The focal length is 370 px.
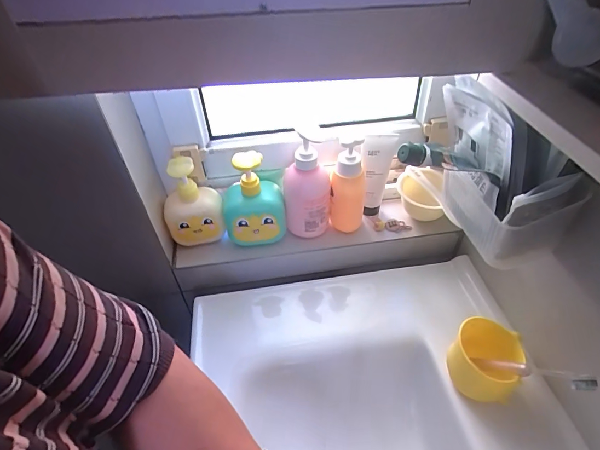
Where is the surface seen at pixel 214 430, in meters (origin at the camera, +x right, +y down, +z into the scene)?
(-0.070, 0.168, 0.301)

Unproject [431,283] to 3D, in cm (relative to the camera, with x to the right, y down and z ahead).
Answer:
(24.0, 10.6, 67.1)

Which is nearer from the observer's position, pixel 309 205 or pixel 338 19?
pixel 338 19

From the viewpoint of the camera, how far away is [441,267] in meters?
0.673

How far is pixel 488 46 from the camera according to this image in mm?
364

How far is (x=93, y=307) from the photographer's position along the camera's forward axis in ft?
0.880

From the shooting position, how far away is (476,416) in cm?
50.3

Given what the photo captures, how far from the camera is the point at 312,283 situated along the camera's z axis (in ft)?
2.146

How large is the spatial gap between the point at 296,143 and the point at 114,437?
47.1 centimetres

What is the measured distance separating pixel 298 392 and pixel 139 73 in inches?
19.48

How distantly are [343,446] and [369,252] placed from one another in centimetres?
31.3

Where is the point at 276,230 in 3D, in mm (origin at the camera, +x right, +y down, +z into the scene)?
(-39, 10, 625)

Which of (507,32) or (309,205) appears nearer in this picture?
(507,32)

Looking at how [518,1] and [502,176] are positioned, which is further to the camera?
[502,176]

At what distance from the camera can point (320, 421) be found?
22.54 inches

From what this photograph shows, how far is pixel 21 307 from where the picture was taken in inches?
8.38

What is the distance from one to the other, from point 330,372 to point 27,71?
0.533m

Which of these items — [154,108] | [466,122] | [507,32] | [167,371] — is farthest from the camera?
[154,108]

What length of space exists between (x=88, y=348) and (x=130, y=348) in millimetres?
37

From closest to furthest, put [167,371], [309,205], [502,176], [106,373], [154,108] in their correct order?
[106,373] → [167,371] → [502,176] → [154,108] → [309,205]

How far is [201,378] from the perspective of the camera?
331 millimetres

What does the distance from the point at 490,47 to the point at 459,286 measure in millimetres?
427

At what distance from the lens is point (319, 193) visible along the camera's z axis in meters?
0.592
